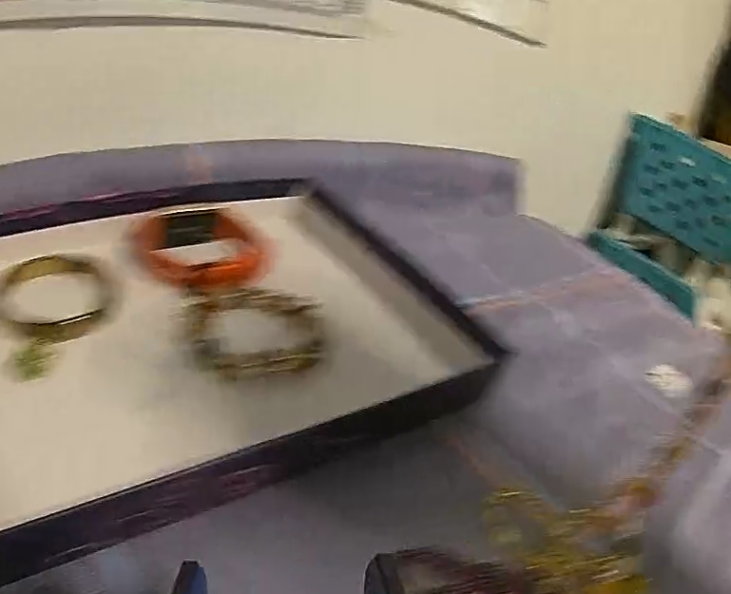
What's the camera depth reading for the spot at <515, 202>? Reply in plain English. Answer: The spot at <515, 202> is at a depth of 70 cm.
What's the camera depth reading for the spot at <60, 396>? Reply in plain English. Answer: The spot at <60, 396> is at a depth of 21 cm.
What's the camera depth reading for the spot at <706, 519>? Reply in plain English. Answer: The spot at <706, 519> is at a depth of 26 cm.
What's the camera depth reading for the spot at <273, 221>? Reply in plain English. Answer: The spot at <273, 221> is at a depth of 38 cm.
What's the camera depth reading for the spot at <579, 468>? Reply in plain English. Answer: The spot at <579, 468> is at a depth of 27 cm.
What's the camera depth reading for the spot at <560, 271>? Reply in plain English. Answer: The spot at <560, 271> is at a depth of 49 cm.
How far into the scene is the spot at <361, 60>, counting from the camera? Reply in plain English. Answer: From the viewpoint of this photo, the spot at <361, 60> is 47 cm away.
Please estimate how far the spot at <515, 202> lies from the spot at <579, 468>. Reply in plain English. Answer: Straight-line distance, the spot at <515, 202> to the spot at <579, 468>: 48 cm.
